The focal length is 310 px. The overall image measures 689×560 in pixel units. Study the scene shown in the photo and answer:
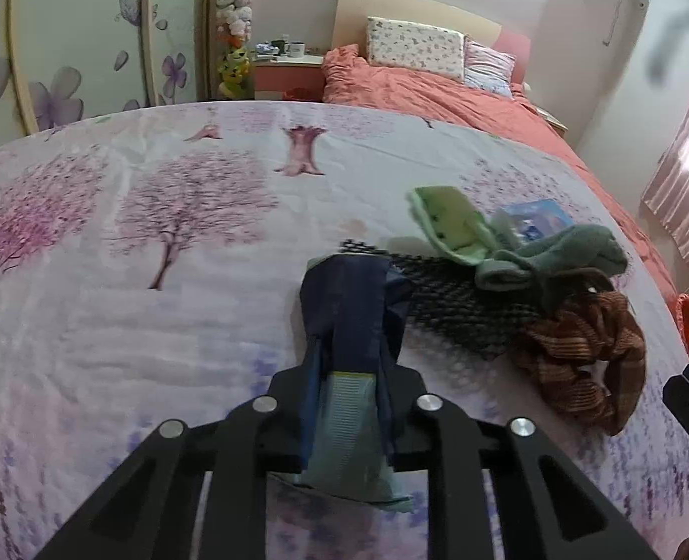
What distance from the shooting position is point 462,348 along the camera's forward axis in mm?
152

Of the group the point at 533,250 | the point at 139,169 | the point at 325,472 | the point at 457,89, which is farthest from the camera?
the point at 457,89

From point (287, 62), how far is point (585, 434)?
6.400 feet

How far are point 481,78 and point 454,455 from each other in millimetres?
2260

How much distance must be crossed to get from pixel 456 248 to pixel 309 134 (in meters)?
0.19

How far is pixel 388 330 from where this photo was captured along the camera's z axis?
0.13 meters

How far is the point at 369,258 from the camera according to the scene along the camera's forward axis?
13.1cm

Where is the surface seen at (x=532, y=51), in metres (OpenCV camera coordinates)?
(1.504, -1.809, 1.589)

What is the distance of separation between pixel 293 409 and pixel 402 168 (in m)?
0.24

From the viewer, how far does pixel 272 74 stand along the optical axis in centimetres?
150.1

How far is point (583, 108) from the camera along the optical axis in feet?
6.30

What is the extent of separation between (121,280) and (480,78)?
88.24 inches

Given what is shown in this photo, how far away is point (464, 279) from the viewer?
164 mm

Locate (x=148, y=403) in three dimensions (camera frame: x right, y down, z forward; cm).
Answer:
(-9.1, 5.8, 11.4)

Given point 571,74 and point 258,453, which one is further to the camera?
point 571,74

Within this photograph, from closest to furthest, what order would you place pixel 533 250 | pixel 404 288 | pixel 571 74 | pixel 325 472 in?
pixel 325 472 → pixel 404 288 → pixel 533 250 → pixel 571 74

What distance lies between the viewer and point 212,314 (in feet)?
0.48

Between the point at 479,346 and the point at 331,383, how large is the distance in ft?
0.28

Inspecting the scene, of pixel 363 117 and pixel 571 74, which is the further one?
pixel 571 74

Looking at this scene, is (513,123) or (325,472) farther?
(513,123)

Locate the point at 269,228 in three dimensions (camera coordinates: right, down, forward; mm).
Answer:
(-47, -32, 189)

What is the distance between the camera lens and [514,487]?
2.00 inches

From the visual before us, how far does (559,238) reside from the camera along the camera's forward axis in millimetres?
147
